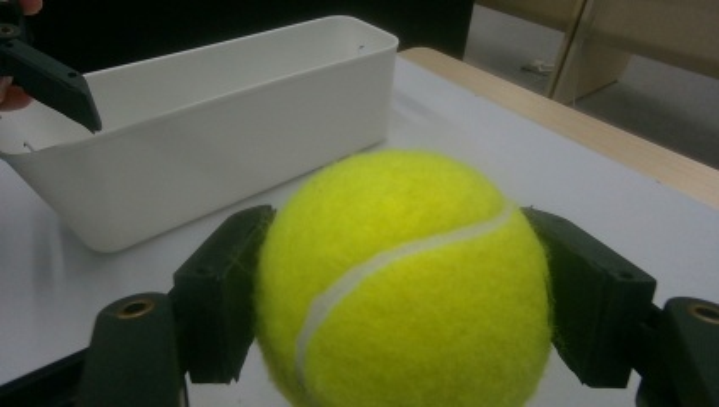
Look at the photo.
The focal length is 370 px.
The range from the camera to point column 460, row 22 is 1364 millimeters.
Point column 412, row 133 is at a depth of 379 millimeters.
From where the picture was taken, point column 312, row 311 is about 63 millimeters away.
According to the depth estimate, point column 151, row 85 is 291 millimeters from the camera.
